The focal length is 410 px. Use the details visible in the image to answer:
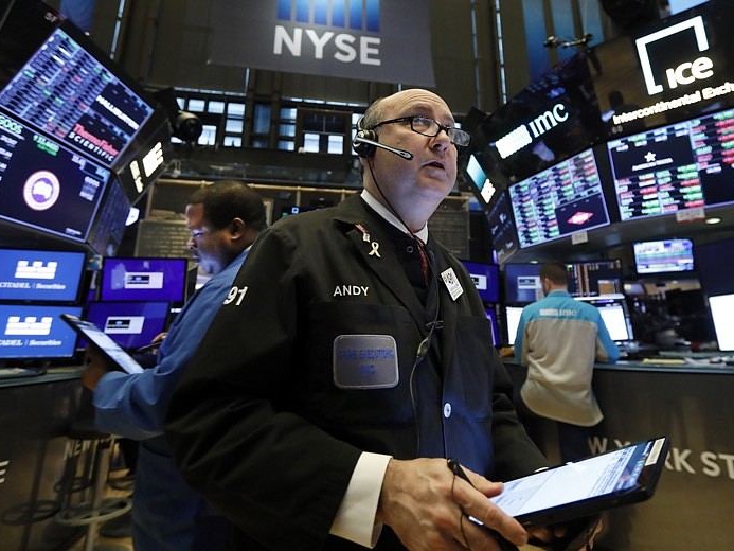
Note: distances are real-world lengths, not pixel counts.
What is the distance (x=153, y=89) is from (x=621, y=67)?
9791 millimetres

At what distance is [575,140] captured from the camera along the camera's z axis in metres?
3.55

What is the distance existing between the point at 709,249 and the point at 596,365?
119 centimetres

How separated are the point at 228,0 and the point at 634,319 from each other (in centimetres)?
453

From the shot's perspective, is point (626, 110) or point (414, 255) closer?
point (414, 255)

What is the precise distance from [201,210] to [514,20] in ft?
35.5

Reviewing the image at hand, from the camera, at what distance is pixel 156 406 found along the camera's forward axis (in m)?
1.19

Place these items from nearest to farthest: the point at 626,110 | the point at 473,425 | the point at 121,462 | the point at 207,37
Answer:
the point at 473,425, the point at 626,110, the point at 121,462, the point at 207,37

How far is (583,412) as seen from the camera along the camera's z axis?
259 cm

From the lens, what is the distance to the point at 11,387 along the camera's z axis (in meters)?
1.97

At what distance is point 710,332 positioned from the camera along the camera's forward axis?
11.8ft

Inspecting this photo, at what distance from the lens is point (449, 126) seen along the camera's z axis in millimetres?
1110

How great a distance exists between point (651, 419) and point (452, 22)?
1040 cm

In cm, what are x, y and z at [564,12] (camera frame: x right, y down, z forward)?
(356, -475, 730)

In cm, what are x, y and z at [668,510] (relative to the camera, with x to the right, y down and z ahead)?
(163, 127, 216)

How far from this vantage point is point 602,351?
9.15 feet

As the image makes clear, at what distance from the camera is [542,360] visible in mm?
2907

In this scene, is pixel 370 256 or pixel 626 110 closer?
pixel 370 256

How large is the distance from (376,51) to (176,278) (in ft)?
8.62

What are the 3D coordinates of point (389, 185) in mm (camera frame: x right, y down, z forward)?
(58, -226, 1041)

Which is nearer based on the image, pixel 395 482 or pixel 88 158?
pixel 395 482

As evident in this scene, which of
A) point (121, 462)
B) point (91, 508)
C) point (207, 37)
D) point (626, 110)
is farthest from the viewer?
point (207, 37)

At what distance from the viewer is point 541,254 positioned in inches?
183
